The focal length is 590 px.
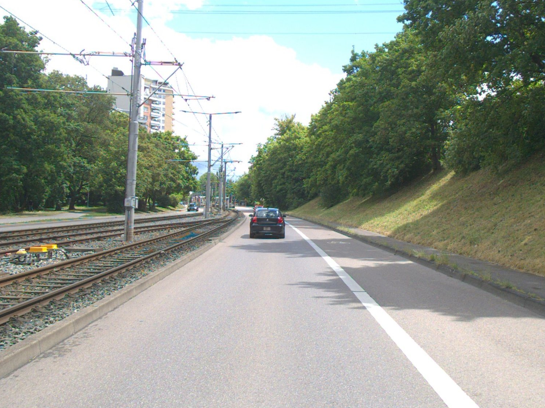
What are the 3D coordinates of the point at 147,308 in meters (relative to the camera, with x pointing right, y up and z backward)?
(-1.86, -1.48, -8.83)

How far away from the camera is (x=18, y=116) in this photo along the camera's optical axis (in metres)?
53.5

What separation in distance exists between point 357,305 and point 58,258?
33.4 ft

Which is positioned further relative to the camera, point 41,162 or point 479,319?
point 41,162

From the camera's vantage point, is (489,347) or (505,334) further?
(505,334)

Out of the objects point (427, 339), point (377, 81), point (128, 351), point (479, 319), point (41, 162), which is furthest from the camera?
point (41, 162)

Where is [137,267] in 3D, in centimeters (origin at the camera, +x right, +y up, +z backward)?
(-331, -150, -1465)

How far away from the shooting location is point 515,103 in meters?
26.3

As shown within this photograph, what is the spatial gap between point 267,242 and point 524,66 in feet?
40.8

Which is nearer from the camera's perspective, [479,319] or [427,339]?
[427,339]

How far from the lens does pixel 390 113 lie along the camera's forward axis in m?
43.5

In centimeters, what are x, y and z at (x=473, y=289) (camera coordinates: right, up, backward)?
(379, -153, -1091)

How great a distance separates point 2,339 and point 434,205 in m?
26.7

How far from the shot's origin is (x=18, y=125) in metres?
53.1

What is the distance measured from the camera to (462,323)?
304 inches

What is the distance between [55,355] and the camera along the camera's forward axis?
6.09m

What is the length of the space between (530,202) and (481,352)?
45.4 feet

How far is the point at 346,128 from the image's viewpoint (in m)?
52.8

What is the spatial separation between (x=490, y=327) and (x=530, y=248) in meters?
6.85

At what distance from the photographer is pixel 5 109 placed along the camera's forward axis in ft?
176

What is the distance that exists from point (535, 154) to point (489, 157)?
210 centimetres

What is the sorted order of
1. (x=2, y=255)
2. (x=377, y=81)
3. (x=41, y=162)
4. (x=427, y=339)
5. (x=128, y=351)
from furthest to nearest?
(x=41, y=162), (x=377, y=81), (x=2, y=255), (x=427, y=339), (x=128, y=351)

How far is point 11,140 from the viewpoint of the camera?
60.6 m
